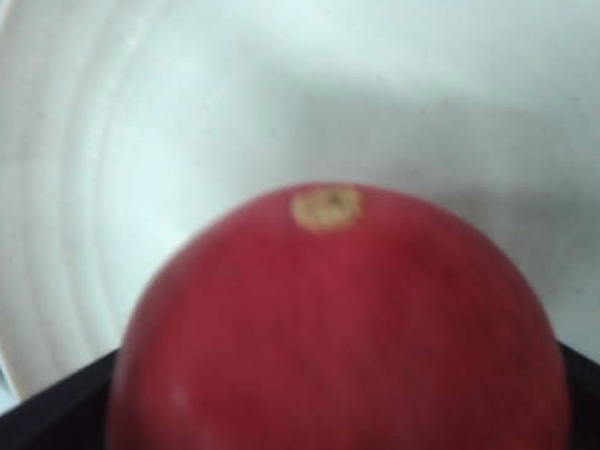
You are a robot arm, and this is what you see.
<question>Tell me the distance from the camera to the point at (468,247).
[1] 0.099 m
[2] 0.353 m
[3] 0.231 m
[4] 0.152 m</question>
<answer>1</answer>
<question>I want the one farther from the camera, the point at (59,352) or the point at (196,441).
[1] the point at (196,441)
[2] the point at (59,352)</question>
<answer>2</answer>
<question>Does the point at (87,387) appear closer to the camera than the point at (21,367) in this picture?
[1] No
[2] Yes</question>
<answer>2</answer>
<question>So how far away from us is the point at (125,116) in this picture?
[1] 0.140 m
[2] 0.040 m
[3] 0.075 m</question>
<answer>1</answer>
